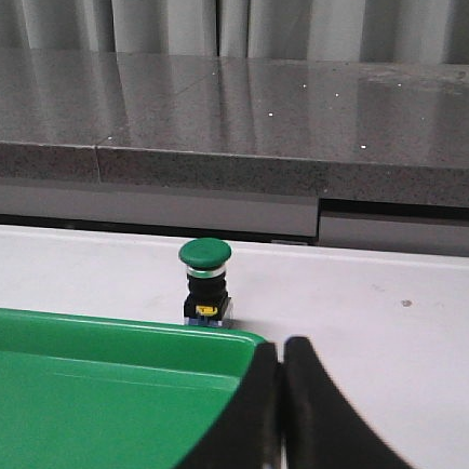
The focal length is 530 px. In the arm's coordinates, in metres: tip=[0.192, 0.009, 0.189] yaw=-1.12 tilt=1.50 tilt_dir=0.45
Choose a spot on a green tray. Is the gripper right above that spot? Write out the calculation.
Green tray: pixel (63, 410)
Spot straight below the gripper: below the image
Gap right in the image ≈ -0.141 m
Gap up in the image ≈ 0.176 m
Image right, in the arm's axes = (cos(yaw), sin(yaw)) = (cos(-1.12), sin(-1.12)) = (0.436, -0.900)
Image up, in the arm's axes = (-sin(yaw), cos(yaw)) = (0.900, 0.436)
Move = gap right × image right + gap up × image up = -0.141 × (0.436, -0.900) + 0.176 × (0.900, 0.436) = (0.097, 0.204) m
Goal = tip + move = (0.192, 0.009) + (0.097, 0.204) = (0.289, 0.213) m
Length of the move = √(0.097² + 0.204²) = 0.226 m
Lined up (within 0.02 m)? 0.226 ≥ 0.02, so no
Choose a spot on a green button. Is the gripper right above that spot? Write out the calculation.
Green button: pixel (202, 253)
Spot straight below the gripper: below the image
Gap right in the image ≈ -0.058 m
Gap up in the image ≈ 0.252 m
Image right, in the arm's axes = (cos(yaw), sin(yaw)) = (cos(-1.12), sin(-1.12)) = (0.436, -0.900)
Image up, in the arm's axes = (-sin(yaw), cos(yaw)) = (0.900, 0.436)
Move = gap right × image right + gap up × image up = -0.058 × (0.436, -0.900) + 0.252 × (0.900, 0.436) = (0.202, 0.162) m
Goal = tip + move = (0.192, 0.009) + (0.202, 0.162) = (0.394, 0.171) m
Length of the move = √(0.202² + 0.162²) = 0.259 m
Lined up (within 0.02 m)? 0.259 ≥ 0.02, so no
